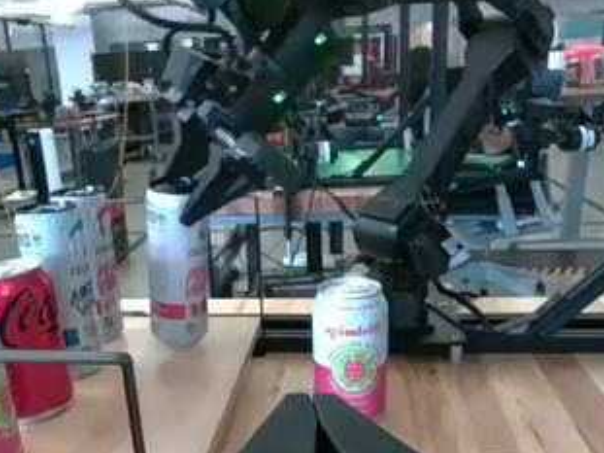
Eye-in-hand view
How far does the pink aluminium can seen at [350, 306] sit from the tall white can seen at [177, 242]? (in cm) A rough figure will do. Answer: 17cm.
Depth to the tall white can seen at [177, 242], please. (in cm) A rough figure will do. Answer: 58cm.
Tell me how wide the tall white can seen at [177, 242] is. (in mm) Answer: 54mm.
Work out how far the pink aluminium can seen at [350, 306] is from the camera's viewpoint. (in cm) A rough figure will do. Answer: 52cm.
